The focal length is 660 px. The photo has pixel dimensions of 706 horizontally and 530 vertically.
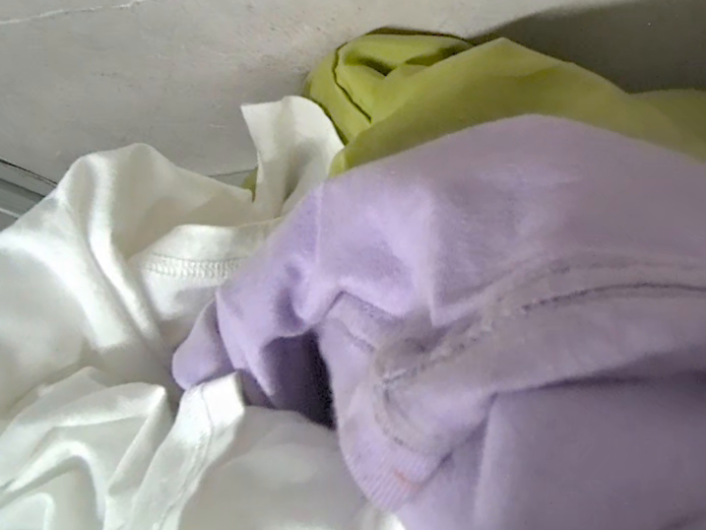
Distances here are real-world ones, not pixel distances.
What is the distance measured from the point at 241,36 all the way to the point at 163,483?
20.8 cm

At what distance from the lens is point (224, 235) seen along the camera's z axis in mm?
278

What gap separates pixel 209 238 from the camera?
10.89 inches

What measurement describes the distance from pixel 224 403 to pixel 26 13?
10.74 inches

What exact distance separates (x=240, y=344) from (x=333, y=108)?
128mm

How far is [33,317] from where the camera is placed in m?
0.27

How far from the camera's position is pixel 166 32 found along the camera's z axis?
362mm

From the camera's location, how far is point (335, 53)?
305 millimetres

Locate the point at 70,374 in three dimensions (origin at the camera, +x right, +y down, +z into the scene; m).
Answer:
(-0.096, 0.036, 0.273)

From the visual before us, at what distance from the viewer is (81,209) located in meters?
0.27

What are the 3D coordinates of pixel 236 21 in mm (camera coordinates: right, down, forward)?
(-52, -109, 330)

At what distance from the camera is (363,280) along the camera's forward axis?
0.512 feet

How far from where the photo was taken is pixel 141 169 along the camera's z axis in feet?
0.92

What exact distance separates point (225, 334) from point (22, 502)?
3.74 inches

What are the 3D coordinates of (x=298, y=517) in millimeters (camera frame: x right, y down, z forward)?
(-11, 59, 179)

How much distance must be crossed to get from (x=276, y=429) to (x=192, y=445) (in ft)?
0.10

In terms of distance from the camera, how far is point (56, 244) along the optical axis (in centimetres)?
26.4
